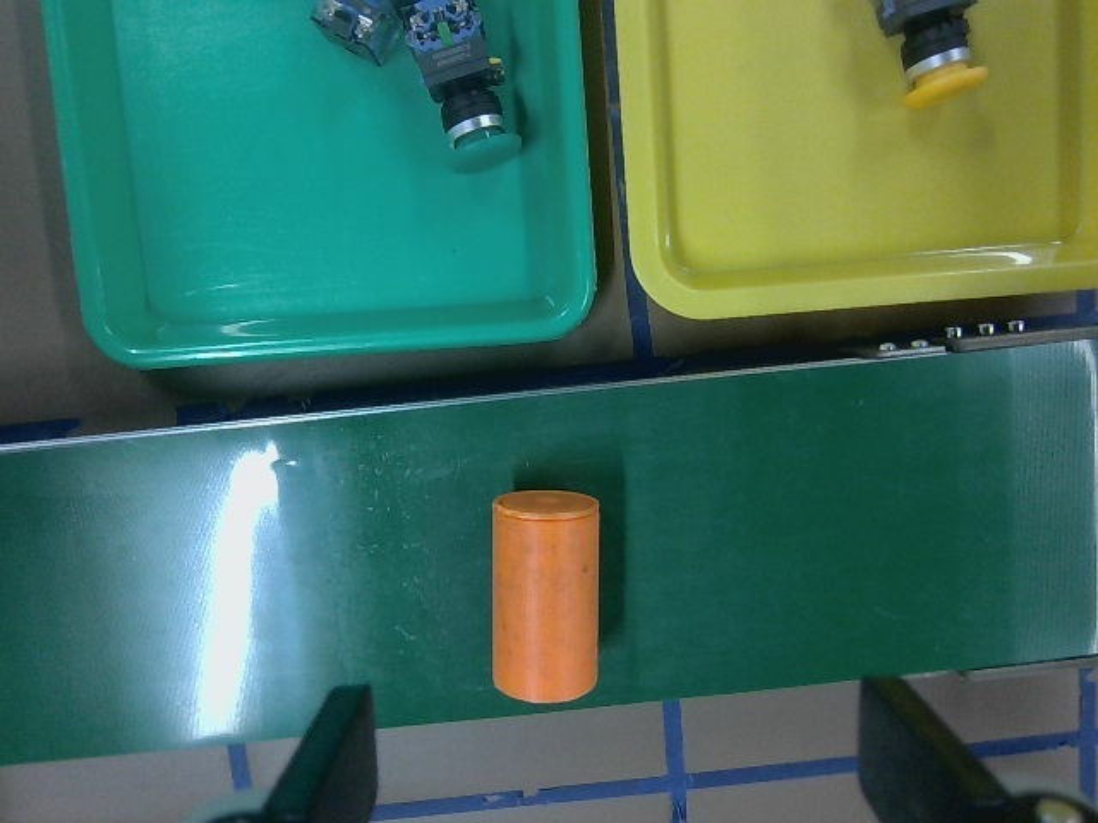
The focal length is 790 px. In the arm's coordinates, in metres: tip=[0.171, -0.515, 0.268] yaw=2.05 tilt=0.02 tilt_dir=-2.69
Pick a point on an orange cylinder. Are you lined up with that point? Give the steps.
Orange cylinder: pixel (542, 530)
Where the gripper would land: (582, 521)
Error right in the image ≈ -0.017 m
Error up in the image ≈ -0.002 m
Image right, in the arm's axes = (cos(yaw), sin(yaw)) = (cos(2.05), sin(2.05)) = (-0.461, 0.887)
Image up, in the arm's axes = (-sin(yaw), cos(yaw)) = (-0.887, -0.461)
Move = error right · image right + error up · image up = -0.017 · (-0.461, 0.887) + (-0.002) · (-0.887, -0.461) = (0.010, -0.014) m
Goal = tip + move = (0.171, -0.515) + (0.010, -0.014) = (0.181, -0.529) m
Distance to move = √(0.010² + (-0.014)²) = 0.017 m
Lined up (within 0.02 m)? 0.017 < 0.02, so yes
